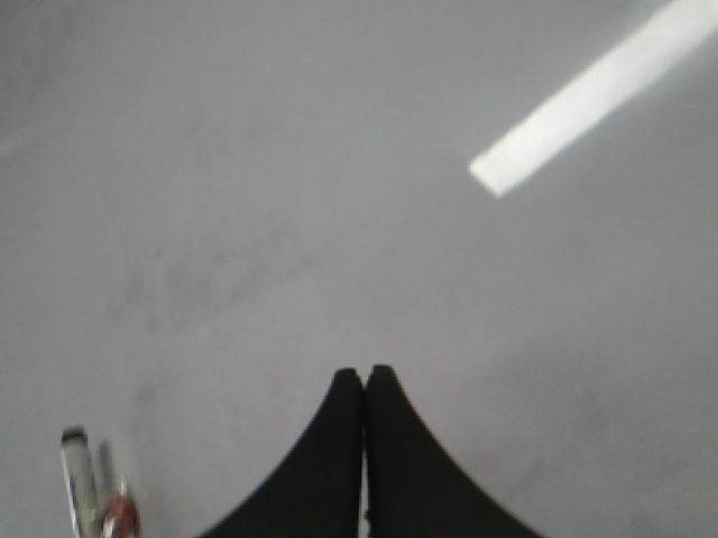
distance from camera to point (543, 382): 21.2 centimetres.
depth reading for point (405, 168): 27.2 centimetres.
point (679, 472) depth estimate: 18.1 centimetres.
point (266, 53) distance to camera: 35.1 centimetres.
